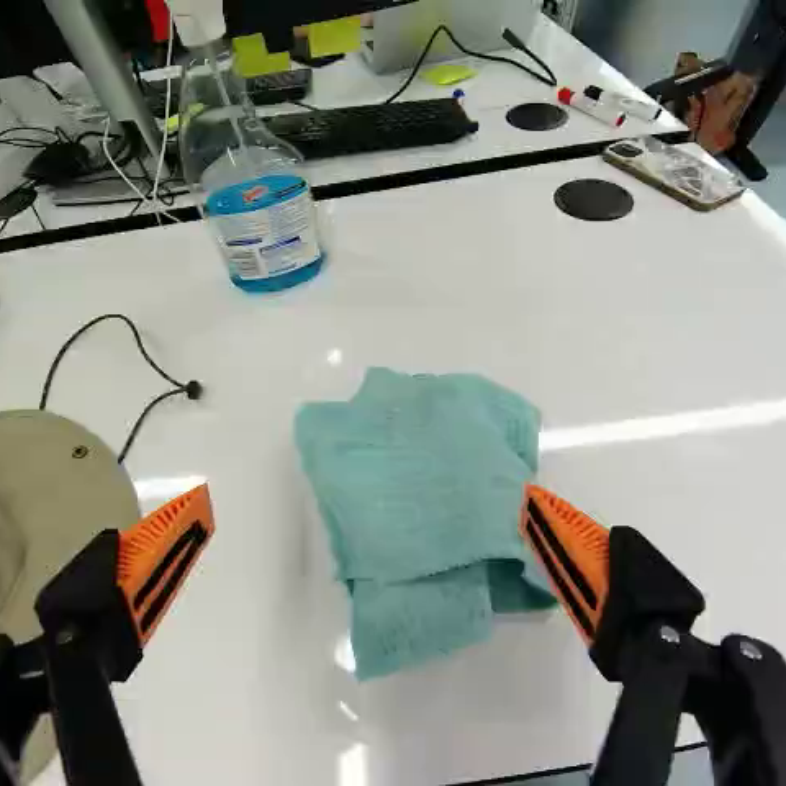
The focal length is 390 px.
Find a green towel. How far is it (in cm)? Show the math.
Pixel: (431, 493)
Edges: (327, 535), (535, 480)
Apparent size = sqrt((535 - 327)^2 + (535 - 480)^2) = 215 px
Physical size: about 13.0 cm
Depth = focal length * physical size / apparent size = 390 * 13.0 / 215 = 23.6 cm
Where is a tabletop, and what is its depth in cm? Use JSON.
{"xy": [708, 311], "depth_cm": 37.0}
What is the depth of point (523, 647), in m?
0.239
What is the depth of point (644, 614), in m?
0.107
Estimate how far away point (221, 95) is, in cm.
30.4
